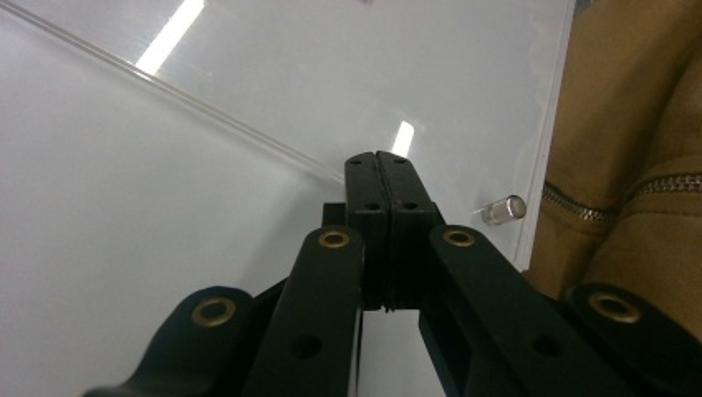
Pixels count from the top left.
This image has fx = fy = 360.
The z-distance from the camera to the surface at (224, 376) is 2 in.
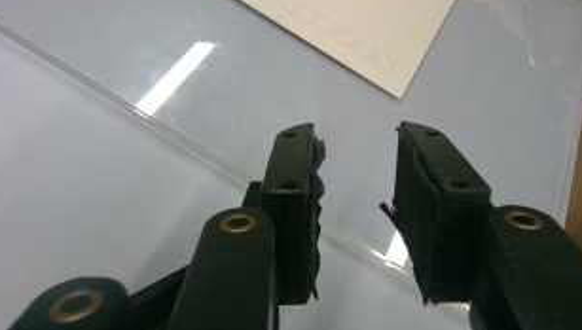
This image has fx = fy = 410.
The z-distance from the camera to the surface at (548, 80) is 8 in.
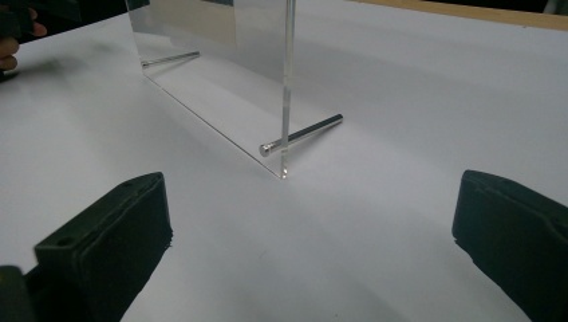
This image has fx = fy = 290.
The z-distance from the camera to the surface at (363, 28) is 13 in.
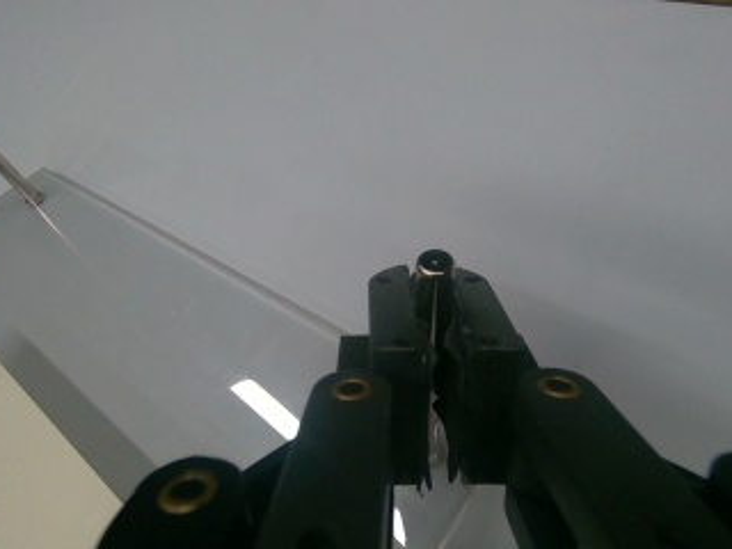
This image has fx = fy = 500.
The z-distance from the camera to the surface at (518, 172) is 6 in.
